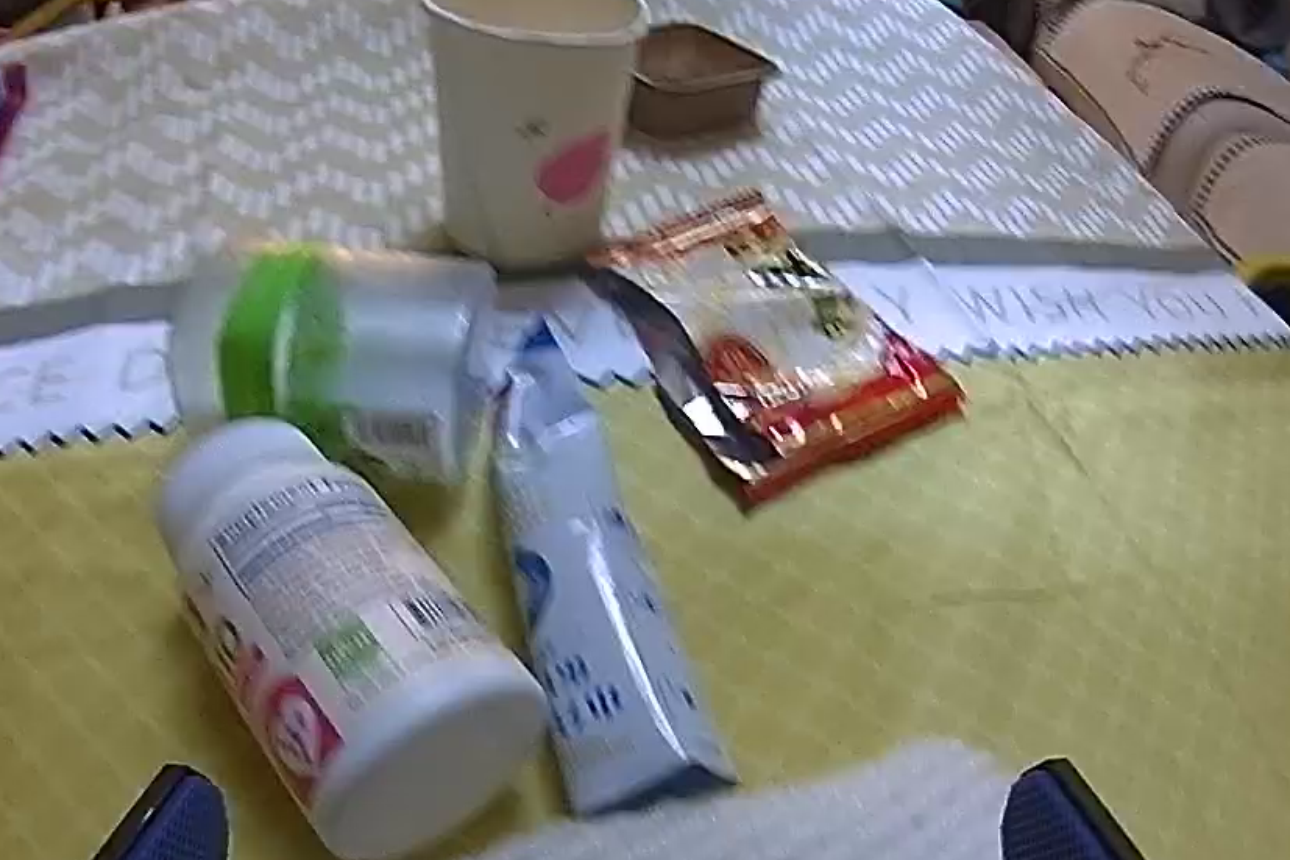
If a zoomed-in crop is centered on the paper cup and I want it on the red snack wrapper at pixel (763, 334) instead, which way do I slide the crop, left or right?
Right.
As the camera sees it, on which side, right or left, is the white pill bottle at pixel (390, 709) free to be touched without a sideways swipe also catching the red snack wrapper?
Left.
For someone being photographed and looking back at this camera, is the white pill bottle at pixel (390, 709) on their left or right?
Right.
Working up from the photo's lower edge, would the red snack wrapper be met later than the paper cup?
No.
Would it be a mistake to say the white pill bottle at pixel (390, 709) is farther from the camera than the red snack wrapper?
Yes.
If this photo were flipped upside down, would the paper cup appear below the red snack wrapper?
Yes.
